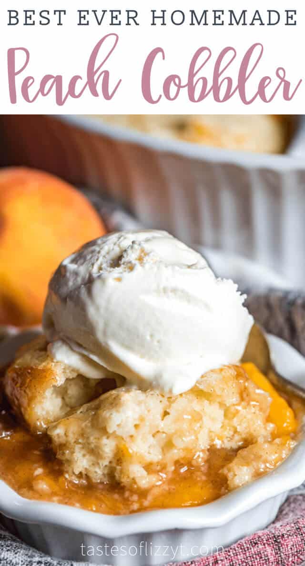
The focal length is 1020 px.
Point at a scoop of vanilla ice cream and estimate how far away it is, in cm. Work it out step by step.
Position in the image: (143, 312)
Opposite edges: (48, 295), (249, 330)
Apparent span = √((249 - 48)² + (330 - 295)²) = 204 px
Actual span ≈ 6.2 cm
Distance = focal length · actual span / apparent span = 1020 · 6.2 / 204 = 31.0 cm
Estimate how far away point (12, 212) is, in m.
0.45
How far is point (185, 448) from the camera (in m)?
0.30
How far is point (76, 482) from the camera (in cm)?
29.9
